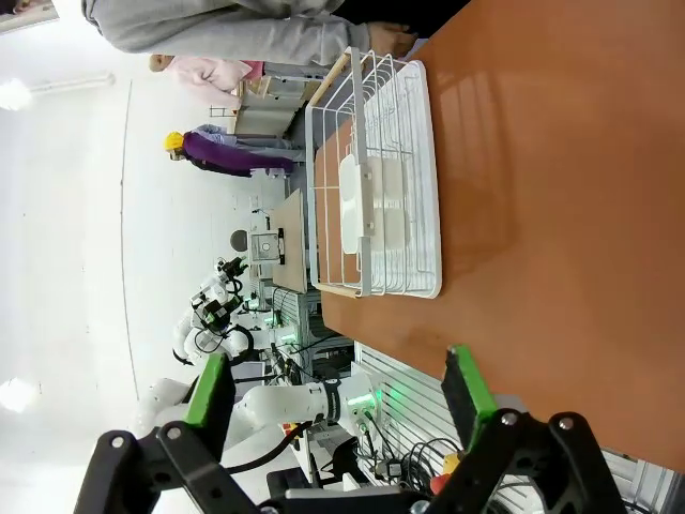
the surface at x=341, y=349 depth (from camera) (centimetres) ... 255.4
more distant: the surface at x=423, y=388 or the surface at x=614, y=114 ... surface at x=423, y=388
sensor-to-surface at x=450, y=200 distance (centimetres) ... 61.5
the surface at x=518, y=106 distance to camera (centimetres) ... 44.1
viewer distance to the surface at x=65, y=21 (centimetres) ... 340.3
the surface at x=623, y=190 range from camera (centimetres) ... 31.4
